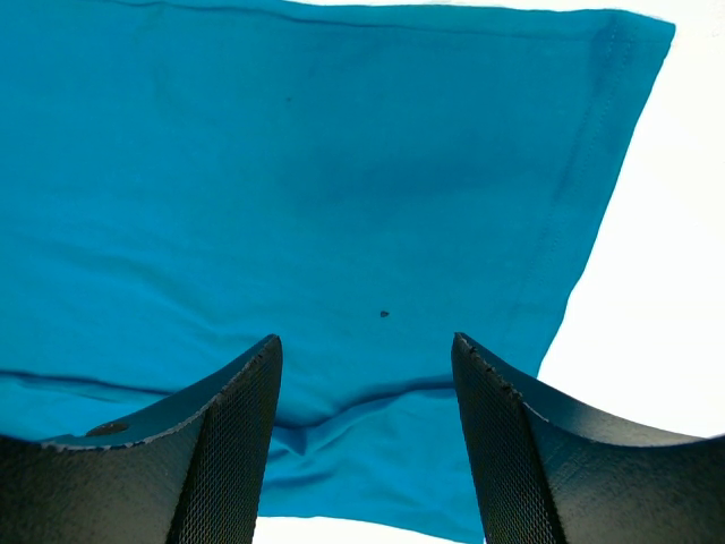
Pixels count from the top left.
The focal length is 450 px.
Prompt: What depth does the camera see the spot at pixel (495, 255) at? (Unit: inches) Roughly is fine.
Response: 8 in

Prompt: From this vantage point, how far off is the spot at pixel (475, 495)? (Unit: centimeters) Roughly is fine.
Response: 29 cm

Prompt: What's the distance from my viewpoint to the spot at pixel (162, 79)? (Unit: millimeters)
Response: 194 mm

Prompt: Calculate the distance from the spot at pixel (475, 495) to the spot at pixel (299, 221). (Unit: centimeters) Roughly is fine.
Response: 21 cm

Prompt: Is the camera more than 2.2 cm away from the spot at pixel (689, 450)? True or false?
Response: true

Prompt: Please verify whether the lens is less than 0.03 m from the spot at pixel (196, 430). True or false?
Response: false

